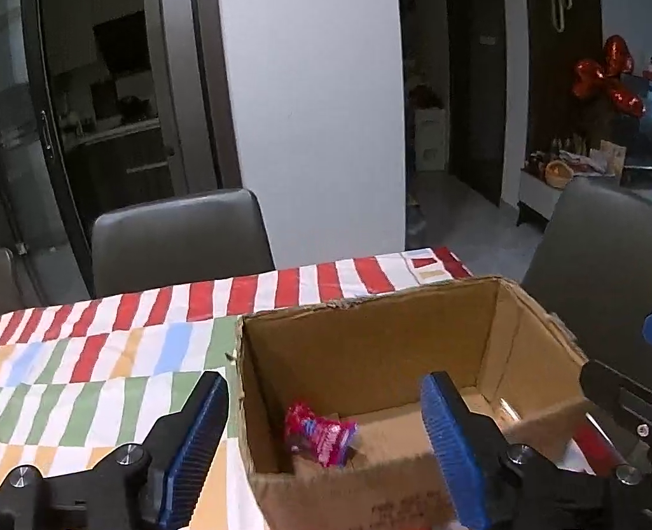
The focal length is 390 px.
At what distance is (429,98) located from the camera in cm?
328.1

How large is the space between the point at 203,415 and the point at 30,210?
1.75m

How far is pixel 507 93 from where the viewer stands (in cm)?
223.4

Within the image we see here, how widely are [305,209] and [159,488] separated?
135.1 centimetres

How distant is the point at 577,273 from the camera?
657 millimetres

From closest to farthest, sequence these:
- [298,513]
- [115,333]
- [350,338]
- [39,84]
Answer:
[298,513] < [350,338] < [115,333] < [39,84]

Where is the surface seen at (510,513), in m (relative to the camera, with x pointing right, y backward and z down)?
(0.038, -0.063, 0.051)

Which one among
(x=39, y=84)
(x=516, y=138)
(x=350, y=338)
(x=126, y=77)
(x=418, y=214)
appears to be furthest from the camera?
(x=126, y=77)

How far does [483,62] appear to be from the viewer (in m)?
2.48

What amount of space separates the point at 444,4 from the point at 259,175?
2708 mm

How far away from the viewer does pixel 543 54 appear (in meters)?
1.84

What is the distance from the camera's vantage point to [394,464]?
17.8 centimetres

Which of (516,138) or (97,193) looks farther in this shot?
(97,193)

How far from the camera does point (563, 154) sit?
6.362 feet

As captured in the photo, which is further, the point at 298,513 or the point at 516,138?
the point at 516,138

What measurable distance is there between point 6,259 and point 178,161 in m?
0.96

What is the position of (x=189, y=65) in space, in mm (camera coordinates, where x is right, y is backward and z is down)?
(-477, -1195, -706)

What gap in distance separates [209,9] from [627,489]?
135.3 centimetres

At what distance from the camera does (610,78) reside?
1.78 m

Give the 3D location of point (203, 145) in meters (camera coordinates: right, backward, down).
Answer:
(-0.444, -1.334, -0.438)

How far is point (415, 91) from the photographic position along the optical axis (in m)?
3.34

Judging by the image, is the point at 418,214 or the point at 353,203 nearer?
the point at 353,203

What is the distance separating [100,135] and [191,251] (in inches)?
114.42
